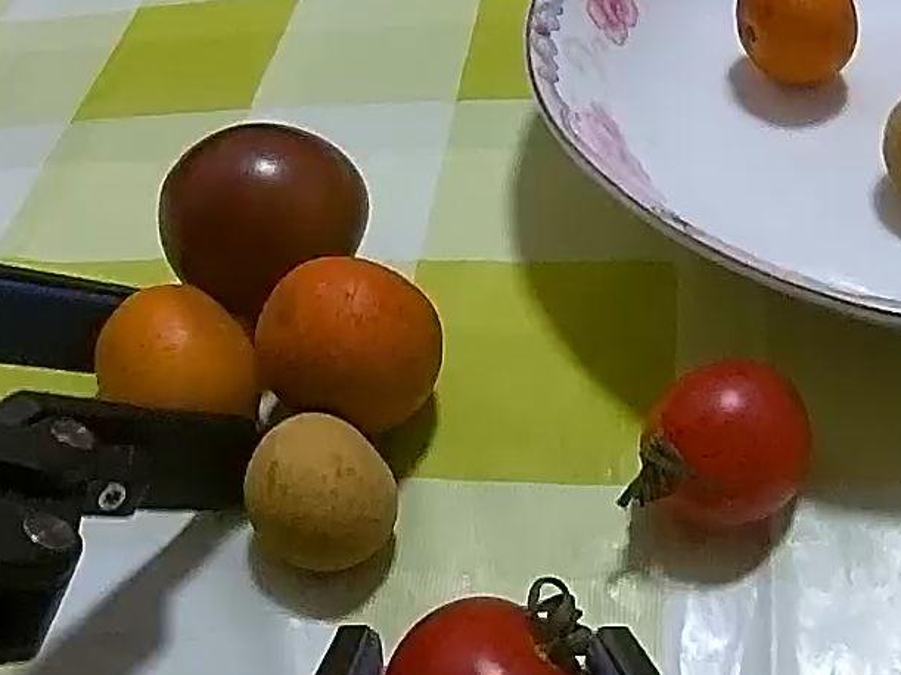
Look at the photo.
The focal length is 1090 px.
[request] For a 0.05 meters opening, is the tomato located at (727, 439) narrow enough? (yes/no)
[reply] yes
[request] Camera distance of the tomato located at (727, 439)? In m, please. Number only.
[reply] 0.168
